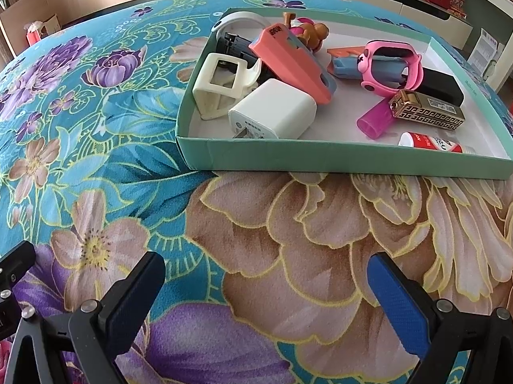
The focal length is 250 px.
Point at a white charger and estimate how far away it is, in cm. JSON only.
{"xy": [273, 112], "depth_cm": 14.2}
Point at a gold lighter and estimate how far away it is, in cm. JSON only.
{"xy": [427, 110], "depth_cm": 15.4}
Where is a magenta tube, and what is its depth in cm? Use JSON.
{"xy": [373, 122], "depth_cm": 16.3}
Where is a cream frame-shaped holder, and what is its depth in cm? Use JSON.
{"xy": [217, 86], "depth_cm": 15.5}
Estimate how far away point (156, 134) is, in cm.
16.6
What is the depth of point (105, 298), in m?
0.07
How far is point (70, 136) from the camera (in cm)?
16.8
